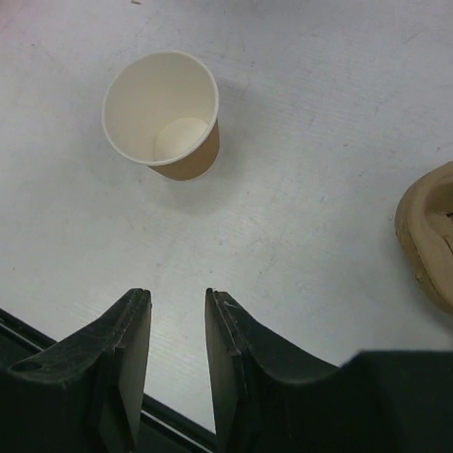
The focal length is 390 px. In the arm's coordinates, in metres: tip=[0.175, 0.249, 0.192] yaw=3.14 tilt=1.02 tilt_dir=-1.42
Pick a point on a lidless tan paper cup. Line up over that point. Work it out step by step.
Lidless tan paper cup: at (159, 108)
Going straight down, the gripper lands at: (229, 284)
Error right in the image ≈ -0.056 m
Error up in the image ≈ 0.155 m
Image right, in the arm's axes = (cos(yaw), sin(yaw)) = (cos(3.14), sin(3.14)) = (-1.000, 0.002)
Image up, in the arm's axes = (-sin(yaw), cos(yaw)) = (-0.002, -1.000)
Move = error right × image right + error up × image up = -0.056 × (-1.000, 0.002) + 0.155 × (-0.002, -1.000) = (0.056, -0.155) m
Goal = tip + move = (0.175, 0.249) + (0.056, -0.155) = (0.231, 0.094) m
Distance to move = √(0.056² + (-0.155)²) = 0.165 m
Lined up to begin with (within 0.02 m)? 0.165 ≥ 0.02, so no
